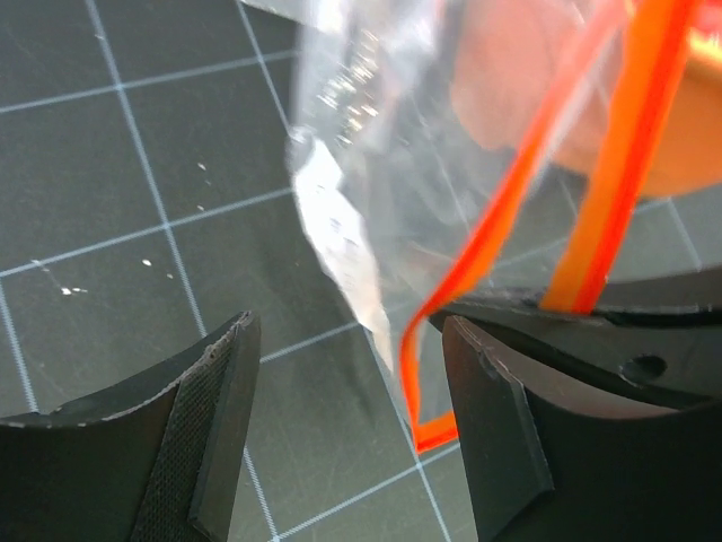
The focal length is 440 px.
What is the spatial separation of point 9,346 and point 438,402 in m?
0.28

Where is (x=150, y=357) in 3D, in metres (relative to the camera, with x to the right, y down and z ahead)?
(-0.136, 0.054, 0.283)

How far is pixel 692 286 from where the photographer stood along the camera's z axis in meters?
0.11

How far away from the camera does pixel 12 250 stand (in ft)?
0.91

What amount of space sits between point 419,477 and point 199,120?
0.981 feet

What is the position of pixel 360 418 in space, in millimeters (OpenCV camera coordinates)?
(-1, 100, 305)

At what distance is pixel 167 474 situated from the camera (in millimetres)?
83

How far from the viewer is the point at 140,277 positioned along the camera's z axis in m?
0.29

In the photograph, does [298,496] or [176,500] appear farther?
[298,496]

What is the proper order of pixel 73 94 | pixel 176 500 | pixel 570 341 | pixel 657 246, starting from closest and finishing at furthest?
pixel 176 500, pixel 570 341, pixel 73 94, pixel 657 246

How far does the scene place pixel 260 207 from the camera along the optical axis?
0.32 metres

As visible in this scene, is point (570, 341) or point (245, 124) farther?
point (245, 124)

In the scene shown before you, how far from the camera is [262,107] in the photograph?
33.5 cm

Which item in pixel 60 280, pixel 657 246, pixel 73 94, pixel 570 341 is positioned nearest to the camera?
pixel 570 341

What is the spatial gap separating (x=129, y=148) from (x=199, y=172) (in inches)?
1.94

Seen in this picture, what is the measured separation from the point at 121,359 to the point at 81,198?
11.1 cm

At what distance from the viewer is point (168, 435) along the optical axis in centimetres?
8.3

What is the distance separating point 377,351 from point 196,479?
225mm

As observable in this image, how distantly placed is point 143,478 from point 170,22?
358mm

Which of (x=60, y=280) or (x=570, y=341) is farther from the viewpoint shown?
(x=60, y=280)

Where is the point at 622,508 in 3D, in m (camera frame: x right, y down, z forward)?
(0.031, 0.028, 0.052)

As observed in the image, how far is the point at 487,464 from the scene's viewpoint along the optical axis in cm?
9.9

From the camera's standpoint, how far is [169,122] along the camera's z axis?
31.6 cm
